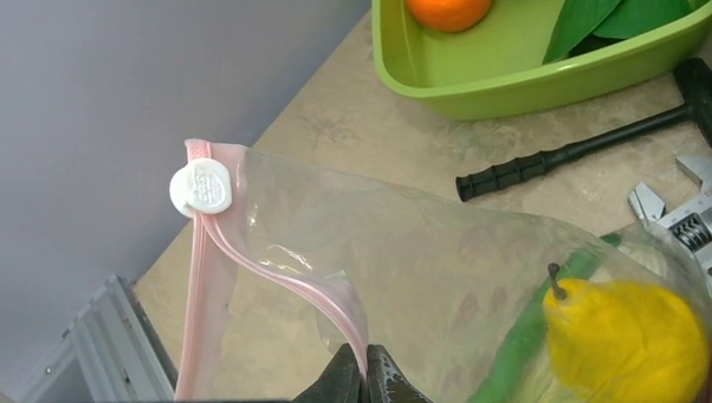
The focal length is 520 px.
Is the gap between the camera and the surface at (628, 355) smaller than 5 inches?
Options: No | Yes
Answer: No
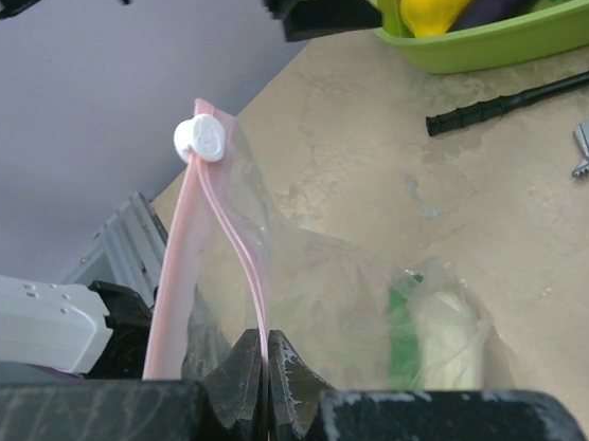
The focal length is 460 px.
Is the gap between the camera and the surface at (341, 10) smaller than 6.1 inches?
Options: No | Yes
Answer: No
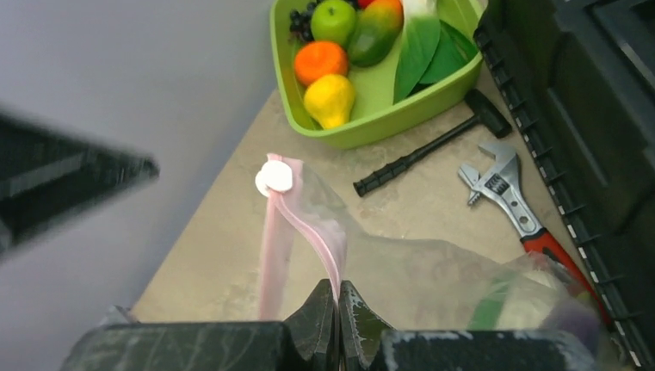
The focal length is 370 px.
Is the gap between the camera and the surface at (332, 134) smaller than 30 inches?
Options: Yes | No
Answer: Yes
